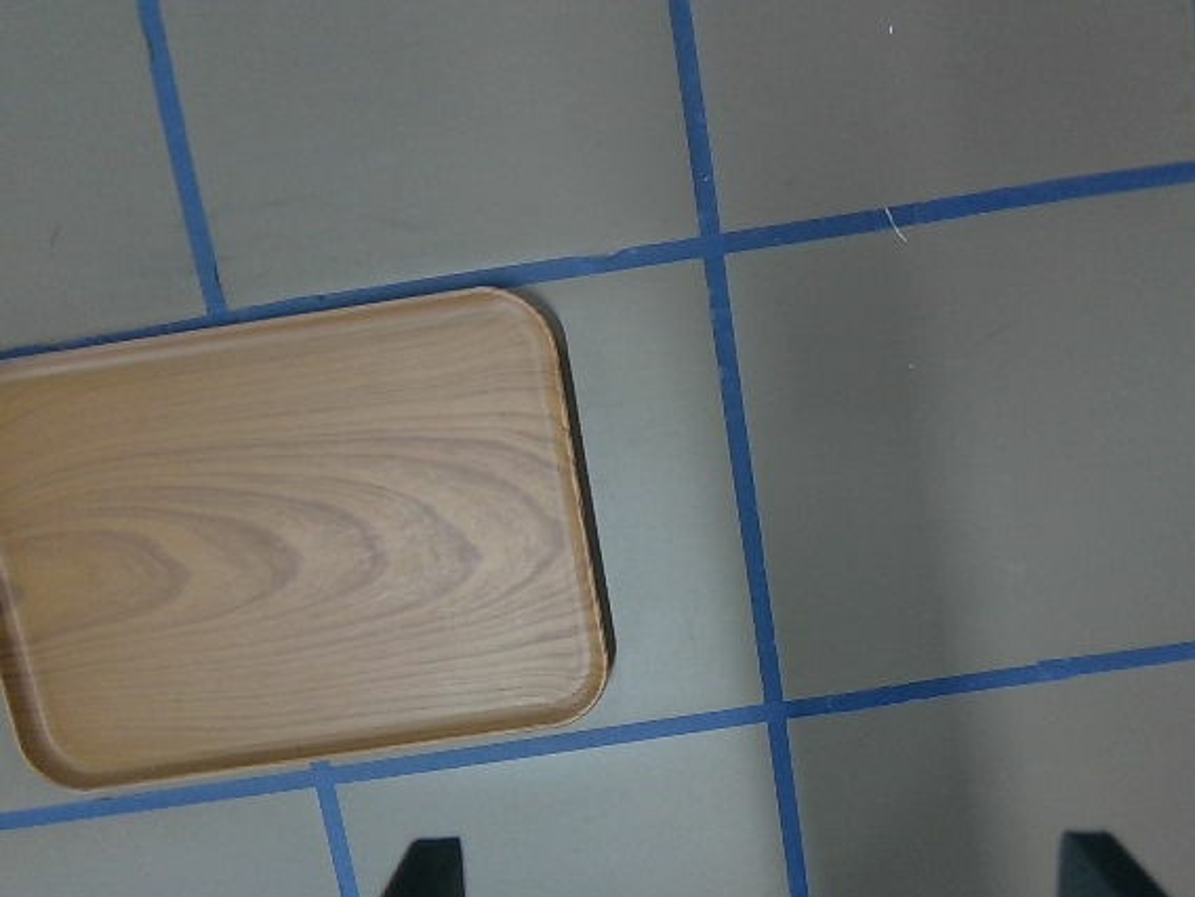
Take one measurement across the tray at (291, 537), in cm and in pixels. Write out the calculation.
Real span ≈ 22.3 cm
Edges: (256, 326), (317, 755)
Span in the image = √((317 − 256)² + (755 − 326)²) = 433 px
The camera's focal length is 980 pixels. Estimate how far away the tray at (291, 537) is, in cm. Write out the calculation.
Depth = focal length × real span ÷ span in the image = 980 × 22.3 ÷ 433 = 50.5 cm
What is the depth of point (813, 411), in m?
0.484
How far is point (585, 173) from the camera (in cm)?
46.3
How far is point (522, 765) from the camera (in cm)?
51.7
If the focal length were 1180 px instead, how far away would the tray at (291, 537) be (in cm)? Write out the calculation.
Depth = focal length × real span ÷ span in the image = 1180 × 22.3 ÷ 433 = 60.8 cm
